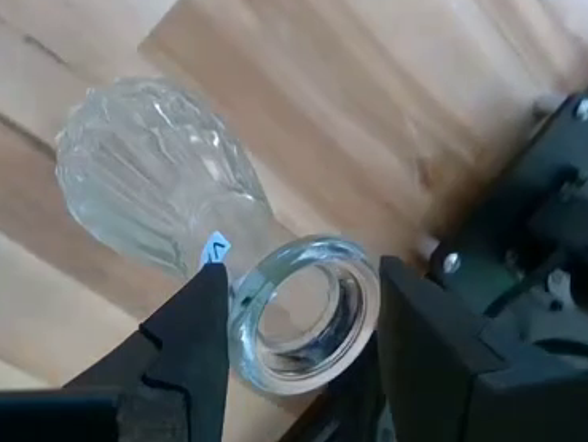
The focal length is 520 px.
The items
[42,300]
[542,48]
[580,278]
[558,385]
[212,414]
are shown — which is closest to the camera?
[558,385]

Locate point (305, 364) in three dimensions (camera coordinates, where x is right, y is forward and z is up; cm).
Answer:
(0.2, 11.0, -3.0)

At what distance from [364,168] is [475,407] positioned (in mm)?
216

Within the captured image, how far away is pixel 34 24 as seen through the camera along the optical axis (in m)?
0.195

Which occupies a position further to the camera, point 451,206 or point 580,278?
point 451,206

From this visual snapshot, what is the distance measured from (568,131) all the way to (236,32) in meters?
0.184

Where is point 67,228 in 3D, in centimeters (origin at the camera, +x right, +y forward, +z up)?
(-10.3, 22.7, -0.4)

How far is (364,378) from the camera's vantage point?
302mm

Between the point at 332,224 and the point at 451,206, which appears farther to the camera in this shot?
the point at 451,206

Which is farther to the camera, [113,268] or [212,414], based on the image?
[113,268]

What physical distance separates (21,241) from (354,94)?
0.172 metres

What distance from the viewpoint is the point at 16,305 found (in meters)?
0.230

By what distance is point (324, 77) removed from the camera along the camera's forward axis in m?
0.249

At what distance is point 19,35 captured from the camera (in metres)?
0.194

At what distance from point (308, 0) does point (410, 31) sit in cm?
5.7

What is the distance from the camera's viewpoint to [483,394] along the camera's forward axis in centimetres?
6.3

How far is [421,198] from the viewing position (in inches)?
11.63

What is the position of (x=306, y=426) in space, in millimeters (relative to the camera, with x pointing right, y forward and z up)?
(7, 311, -120)

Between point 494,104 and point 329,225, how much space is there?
11.5 cm

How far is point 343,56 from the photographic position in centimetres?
24.9

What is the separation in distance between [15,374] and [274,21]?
0.679 feet

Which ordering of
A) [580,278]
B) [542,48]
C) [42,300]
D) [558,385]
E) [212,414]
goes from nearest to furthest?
[558,385]
[212,414]
[42,300]
[580,278]
[542,48]

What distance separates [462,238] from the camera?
28.4 centimetres
